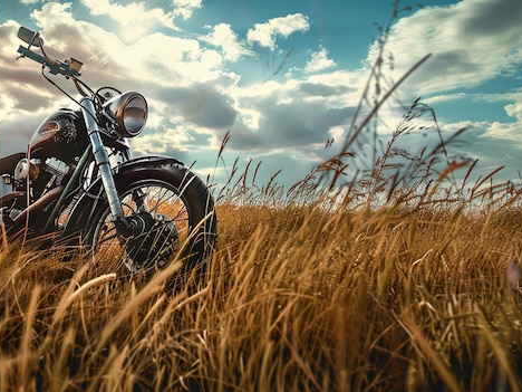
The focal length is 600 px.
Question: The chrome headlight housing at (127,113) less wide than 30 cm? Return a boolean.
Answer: True

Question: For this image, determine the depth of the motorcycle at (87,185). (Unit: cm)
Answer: It's 311.1 cm away.

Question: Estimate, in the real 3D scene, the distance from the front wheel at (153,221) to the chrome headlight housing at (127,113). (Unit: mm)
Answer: I'd say 641 mm.

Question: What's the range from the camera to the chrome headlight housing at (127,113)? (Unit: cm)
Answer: I'd say 316.1 cm.

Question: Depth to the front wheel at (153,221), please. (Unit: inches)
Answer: It's roughly 113.6 in from the lens.

